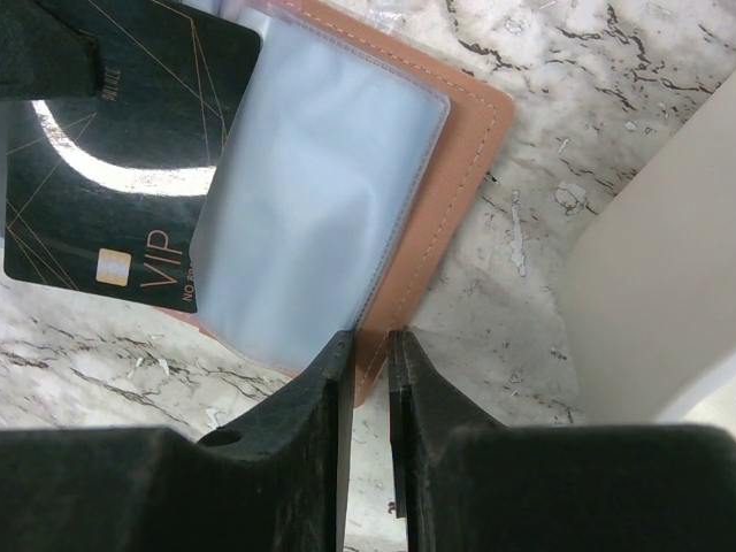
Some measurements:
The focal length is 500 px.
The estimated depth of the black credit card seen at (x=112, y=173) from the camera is 0.14 meters.
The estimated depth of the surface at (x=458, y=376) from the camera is 0.15 meters.
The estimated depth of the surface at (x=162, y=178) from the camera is 0.14 meters.
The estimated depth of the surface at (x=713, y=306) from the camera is 0.06 meters.
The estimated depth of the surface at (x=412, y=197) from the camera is 0.13 meters.
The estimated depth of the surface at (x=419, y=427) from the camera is 0.08 meters.
